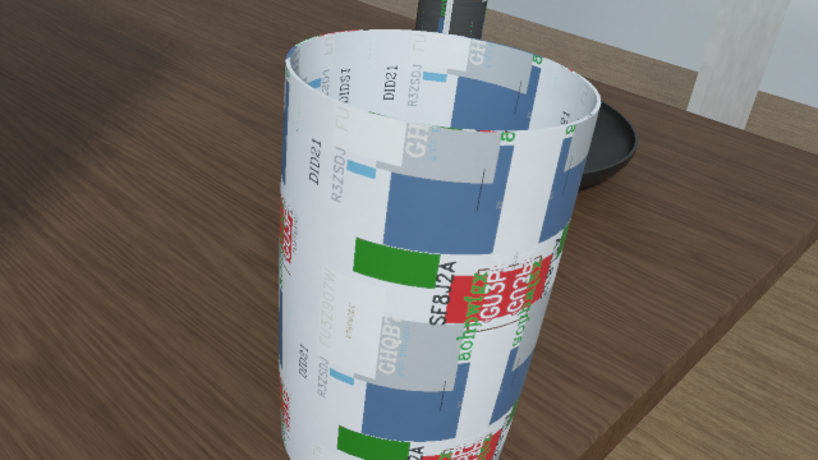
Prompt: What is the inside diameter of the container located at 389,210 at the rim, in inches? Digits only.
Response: 4

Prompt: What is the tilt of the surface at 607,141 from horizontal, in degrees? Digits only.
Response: 27

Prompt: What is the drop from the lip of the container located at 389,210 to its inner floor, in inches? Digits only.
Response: 6

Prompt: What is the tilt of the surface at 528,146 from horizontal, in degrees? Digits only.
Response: 90

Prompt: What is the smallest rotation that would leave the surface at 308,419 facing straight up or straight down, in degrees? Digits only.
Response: 87

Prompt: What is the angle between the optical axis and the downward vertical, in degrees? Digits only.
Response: 61

